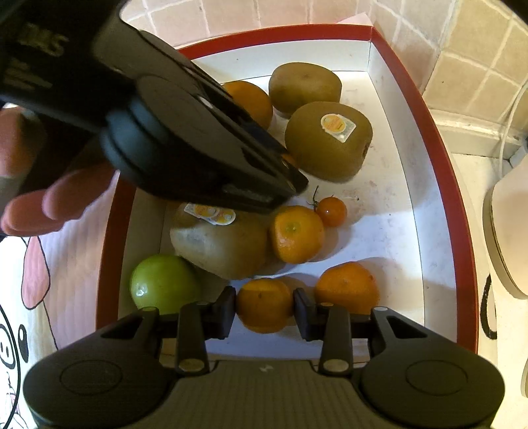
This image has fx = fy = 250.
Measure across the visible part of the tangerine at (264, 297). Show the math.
Physical size ≈ 2.9 cm
Endpoints: (264, 278), (264, 333)
Size in pixels = 333 - 278 = 55 px
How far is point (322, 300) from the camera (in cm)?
14.8
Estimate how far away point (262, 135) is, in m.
0.169
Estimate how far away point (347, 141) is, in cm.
14.9
